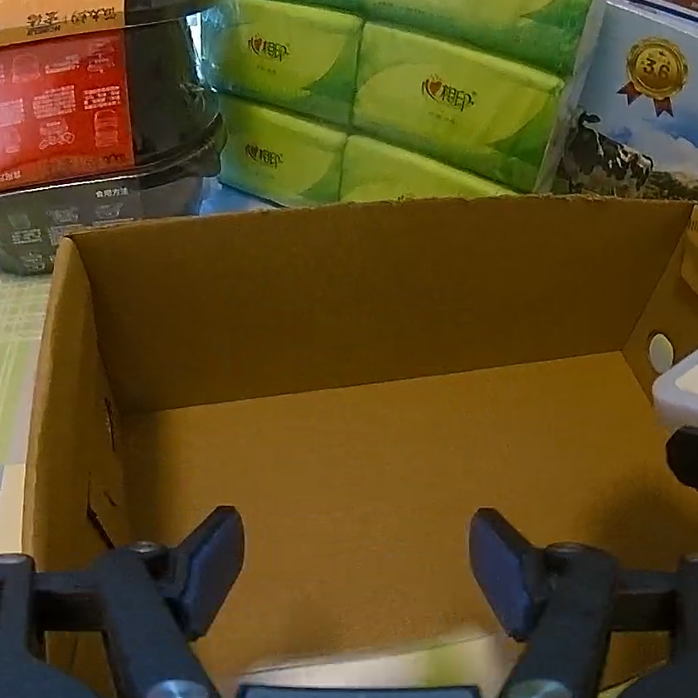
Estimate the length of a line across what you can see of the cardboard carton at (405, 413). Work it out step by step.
Actual size ~ 20.4 cm
Opposite edges: (389, 201), (423, 638)
Apparent size = sqrt((423 - 389)**2 + (638 - 201)**2) = 438 px
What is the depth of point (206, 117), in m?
0.373
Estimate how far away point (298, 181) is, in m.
0.447
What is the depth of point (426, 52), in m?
0.336
